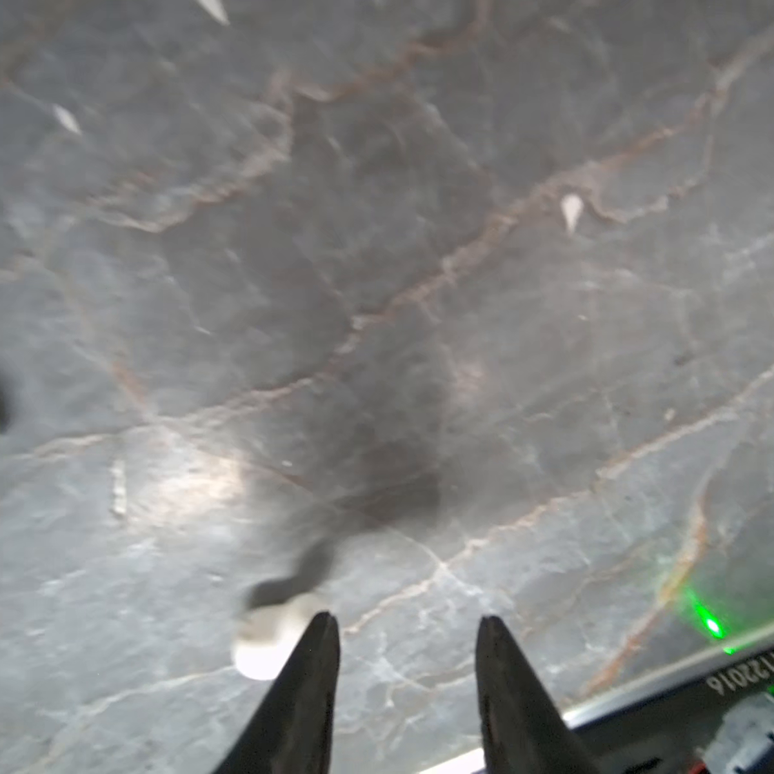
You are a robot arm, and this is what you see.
Counting only the direction the gripper points, the white earbud at <266, 633> is ahead of the jaw tips by 19 mm.
Seen from the wrist camera, the white earbud at <266, 633> is offset from the fingertips by 39 mm to the left.
